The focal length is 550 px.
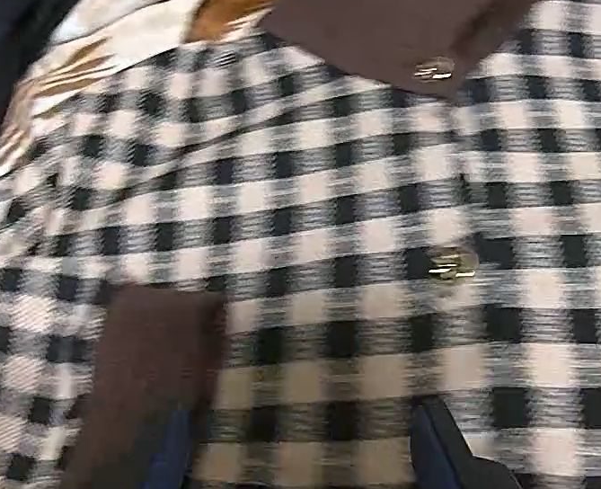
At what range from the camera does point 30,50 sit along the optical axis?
361mm

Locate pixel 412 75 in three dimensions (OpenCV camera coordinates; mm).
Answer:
(49, -74, 233)

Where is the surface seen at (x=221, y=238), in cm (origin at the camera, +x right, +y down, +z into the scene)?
(-3.2, -0.2, 22.0)

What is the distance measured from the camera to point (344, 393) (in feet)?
0.539

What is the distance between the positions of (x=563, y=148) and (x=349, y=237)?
3.58 inches

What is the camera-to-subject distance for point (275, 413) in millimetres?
167

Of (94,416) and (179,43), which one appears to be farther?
(179,43)

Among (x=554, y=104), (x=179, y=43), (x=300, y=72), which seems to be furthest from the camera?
(x=179, y=43)

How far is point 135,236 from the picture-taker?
0.236 meters

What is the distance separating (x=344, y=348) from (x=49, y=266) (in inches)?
5.80

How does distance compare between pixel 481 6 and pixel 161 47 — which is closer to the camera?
pixel 481 6

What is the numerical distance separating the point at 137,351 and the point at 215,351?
1.22 inches

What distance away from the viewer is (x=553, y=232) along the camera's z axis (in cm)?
17.7

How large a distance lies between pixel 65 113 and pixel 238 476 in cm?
24.3

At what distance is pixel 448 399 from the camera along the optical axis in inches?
6.05

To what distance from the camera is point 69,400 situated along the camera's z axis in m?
0.193

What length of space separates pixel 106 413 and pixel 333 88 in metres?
0.173

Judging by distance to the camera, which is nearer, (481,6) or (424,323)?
(424,323)

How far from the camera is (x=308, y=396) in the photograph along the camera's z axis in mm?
167

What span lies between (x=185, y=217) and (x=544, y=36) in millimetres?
181

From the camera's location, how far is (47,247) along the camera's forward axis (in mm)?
247

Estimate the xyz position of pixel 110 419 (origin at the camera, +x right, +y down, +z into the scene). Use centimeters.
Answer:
(-6.6, 6.1, 17.9)

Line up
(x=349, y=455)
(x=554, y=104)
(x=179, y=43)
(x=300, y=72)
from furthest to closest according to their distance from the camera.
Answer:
(x=179, y=43)
(x=300, y=72)
(x=554, y=104)
(x=349, y=455)
